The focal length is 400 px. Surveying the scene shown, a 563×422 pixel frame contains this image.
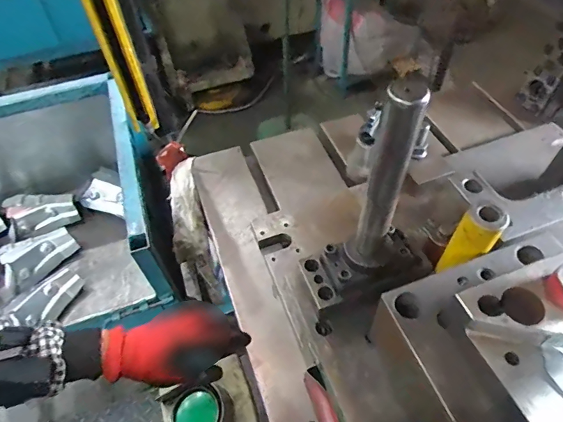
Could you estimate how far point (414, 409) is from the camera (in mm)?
411

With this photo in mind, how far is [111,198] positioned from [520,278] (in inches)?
46.84

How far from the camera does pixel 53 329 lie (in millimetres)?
415

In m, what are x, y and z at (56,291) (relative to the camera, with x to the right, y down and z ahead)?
(-0.629, 0.225, 1.107)

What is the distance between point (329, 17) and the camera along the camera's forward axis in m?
2.569

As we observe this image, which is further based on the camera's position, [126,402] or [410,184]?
[126,402]

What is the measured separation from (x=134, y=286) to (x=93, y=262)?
0.172 metres

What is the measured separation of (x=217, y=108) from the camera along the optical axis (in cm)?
263.8

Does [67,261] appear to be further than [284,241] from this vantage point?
Yes

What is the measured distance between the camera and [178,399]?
0.579 meters

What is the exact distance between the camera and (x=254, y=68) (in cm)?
274.1

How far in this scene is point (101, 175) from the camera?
132.5 cm

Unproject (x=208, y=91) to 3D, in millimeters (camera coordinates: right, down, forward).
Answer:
(-491, -806, 2676)

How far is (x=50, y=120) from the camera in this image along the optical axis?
1132 mm

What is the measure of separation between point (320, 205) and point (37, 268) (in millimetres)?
912

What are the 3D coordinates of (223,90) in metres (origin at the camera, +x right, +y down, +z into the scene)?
(-0.398, -0.826, 2.712)

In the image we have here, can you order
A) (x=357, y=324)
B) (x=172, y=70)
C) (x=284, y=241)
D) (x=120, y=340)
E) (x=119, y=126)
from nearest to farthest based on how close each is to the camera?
(x=120, y=340), (x=357, y=324), (x=284, y=241), (x=119, y=126), (x=172, y=70)

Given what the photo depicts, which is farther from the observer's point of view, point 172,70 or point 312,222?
point 172,70

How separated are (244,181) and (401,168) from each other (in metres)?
0.479

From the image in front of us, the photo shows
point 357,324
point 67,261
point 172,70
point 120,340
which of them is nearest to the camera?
point 120,340

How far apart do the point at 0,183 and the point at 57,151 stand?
19.5 cm

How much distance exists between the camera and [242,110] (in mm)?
2848

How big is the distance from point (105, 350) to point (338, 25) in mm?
2677
